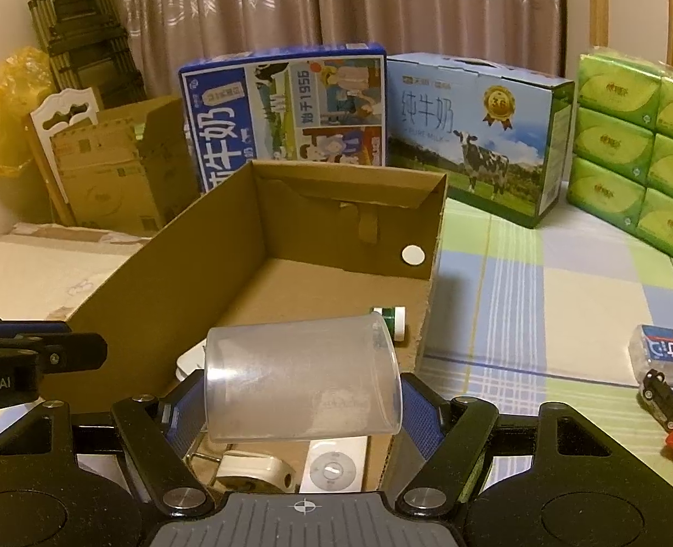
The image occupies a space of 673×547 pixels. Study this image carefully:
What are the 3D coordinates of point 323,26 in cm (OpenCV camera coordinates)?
(-3.2, -89.3, 129.1)

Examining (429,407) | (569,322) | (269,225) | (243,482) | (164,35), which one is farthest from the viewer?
(164,35)

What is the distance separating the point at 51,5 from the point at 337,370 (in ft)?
6.38

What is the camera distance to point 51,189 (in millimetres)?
1157

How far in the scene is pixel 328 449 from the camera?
27.4 cm

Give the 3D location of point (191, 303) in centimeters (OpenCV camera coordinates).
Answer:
(-13.3, 2.8, 36.2)

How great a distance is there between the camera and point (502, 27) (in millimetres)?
1143

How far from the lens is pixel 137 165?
105.6cm

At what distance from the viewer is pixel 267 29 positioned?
1383 millimetres

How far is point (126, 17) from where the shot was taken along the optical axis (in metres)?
1.50

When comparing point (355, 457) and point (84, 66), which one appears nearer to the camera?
point (355, 457)

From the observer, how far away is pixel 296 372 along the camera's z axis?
13.2cm

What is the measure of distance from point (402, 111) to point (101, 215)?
3.474 ft

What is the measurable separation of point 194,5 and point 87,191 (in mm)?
926

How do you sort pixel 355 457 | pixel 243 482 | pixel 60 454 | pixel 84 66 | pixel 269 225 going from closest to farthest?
pixel 60 454 < pixel 243 482 < pixel 355 457 < pixel 269 225 < pixel 84 66

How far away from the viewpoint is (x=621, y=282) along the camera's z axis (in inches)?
16.85

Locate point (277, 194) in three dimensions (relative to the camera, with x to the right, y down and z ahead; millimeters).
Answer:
(-64, -87, 442)

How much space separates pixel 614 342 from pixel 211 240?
426mm

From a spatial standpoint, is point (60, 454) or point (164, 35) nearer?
point (60, 454)

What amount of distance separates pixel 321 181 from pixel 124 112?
1123mm

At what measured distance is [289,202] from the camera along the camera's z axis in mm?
444

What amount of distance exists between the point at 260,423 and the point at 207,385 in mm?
22

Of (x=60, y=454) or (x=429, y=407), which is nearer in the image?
(x=60, y=454)
